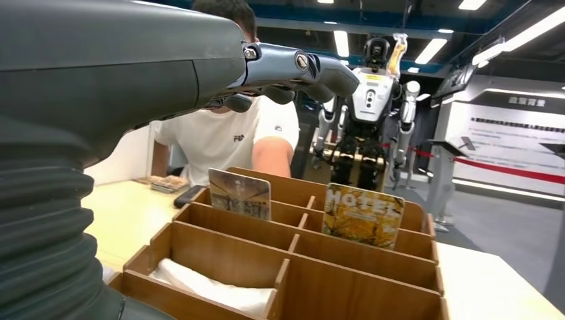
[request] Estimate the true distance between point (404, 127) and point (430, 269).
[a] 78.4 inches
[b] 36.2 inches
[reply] a
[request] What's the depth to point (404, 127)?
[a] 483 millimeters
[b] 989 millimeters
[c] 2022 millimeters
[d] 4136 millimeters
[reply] c
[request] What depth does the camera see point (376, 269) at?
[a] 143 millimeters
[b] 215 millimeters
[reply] b
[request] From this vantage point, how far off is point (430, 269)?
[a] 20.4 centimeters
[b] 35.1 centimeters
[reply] a
